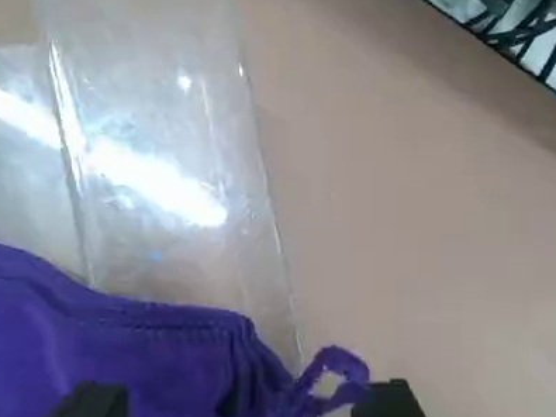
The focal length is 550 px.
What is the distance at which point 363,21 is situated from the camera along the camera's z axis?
37.8 centimetres

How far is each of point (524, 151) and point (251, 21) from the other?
0.211 meters

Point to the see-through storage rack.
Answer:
[149, 140]

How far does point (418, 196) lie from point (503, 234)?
0.221ft

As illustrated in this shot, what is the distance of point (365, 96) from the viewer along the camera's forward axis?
375mm

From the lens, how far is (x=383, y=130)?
1.229 ft

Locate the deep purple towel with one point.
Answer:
(78, 350)

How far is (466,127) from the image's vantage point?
382 mm

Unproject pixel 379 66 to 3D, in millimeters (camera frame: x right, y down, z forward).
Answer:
(69, -97, 377)

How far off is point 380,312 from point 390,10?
20.7 cm

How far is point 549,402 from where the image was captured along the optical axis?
380 mm

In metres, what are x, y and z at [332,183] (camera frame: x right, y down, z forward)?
(0.037, -0.016, 0.368)

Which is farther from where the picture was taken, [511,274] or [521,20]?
[511,274]

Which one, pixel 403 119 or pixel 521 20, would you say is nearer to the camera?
pixel 521 20

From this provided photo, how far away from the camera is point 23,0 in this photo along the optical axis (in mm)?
352

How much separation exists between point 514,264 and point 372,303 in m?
0.107

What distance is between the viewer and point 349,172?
14.57 inches

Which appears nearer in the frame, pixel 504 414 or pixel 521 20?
pixel 521 20

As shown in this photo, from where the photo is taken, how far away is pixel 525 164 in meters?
0.386
